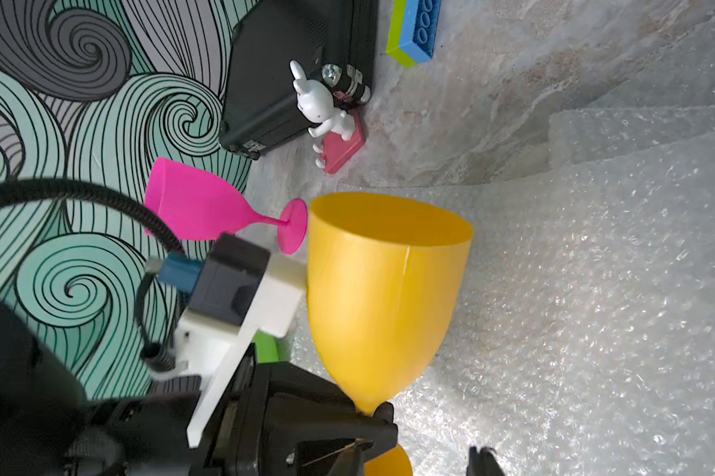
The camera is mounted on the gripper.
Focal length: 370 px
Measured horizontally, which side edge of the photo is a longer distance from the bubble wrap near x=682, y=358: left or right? Left.
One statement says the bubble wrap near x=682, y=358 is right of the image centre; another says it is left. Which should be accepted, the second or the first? The first.
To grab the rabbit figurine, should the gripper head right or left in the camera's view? Left.
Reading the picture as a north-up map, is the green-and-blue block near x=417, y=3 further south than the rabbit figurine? No.
